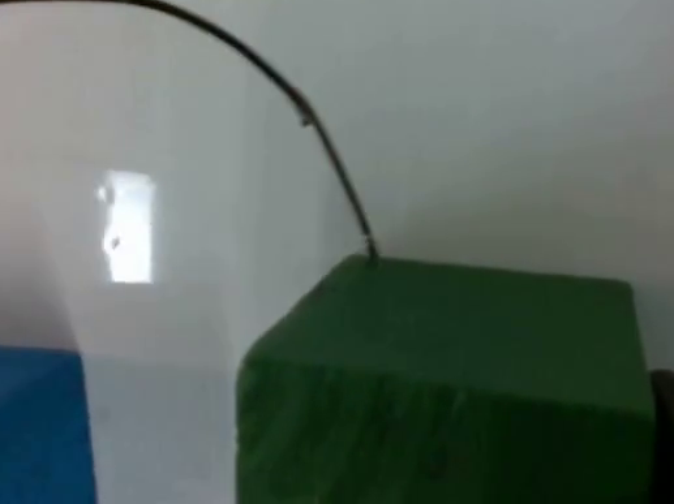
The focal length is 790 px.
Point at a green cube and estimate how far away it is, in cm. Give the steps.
Position in the image: (425, 383)
Opposite edges: (239, 380), (648, 380)
Apparent span = 648 − 239 = 409 px
Actual span ≈ 5.0 cm
Depth = focal length × actual span / apparent span = 790 × 5.0 / 409 = 9.7 cm
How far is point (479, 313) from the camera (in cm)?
11.8
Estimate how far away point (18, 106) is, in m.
0.162
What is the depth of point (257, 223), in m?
0.153
